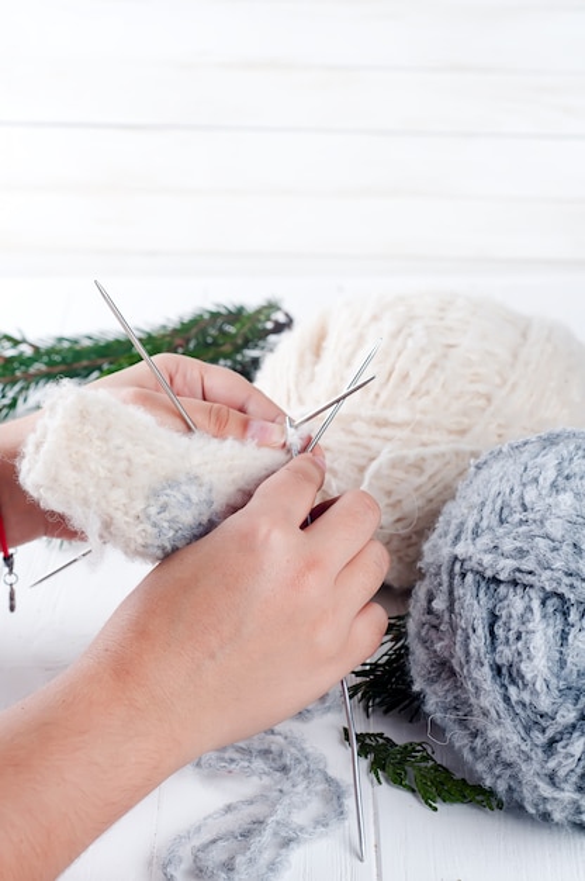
Query: Next: the point at column 201, row 511 or the point at column 412, row 525, which is closer to the camera?
Result: point at column 201, row 511
Query: how far the evergreen sprig at pixel column 419, row 773 from the white knitted cuff at pixel column 135, row 474
Answer in millimeters.
Result: 181
Query: Less than 1300 millimeters between the lens and the evergreen sprig at pixel column 419, row 773?
Result: Yes.
Query: From the camera's point of view, how much farther is the point at column 304, row 400 than the point at column 314, row 548 in millimeters?
Result: 189
Query: The point at column 314, row 548 and the point at column 201, row 511: distance in millimeters?
Result: 50
Query: Kindly provide the distance between the point at column 412, row 525 and the point at column 304, row 400. Answer in millimeters.
Result: 87
Query: depth from camera for the white knitted cuff
Answer in millimeters.
Result: 689
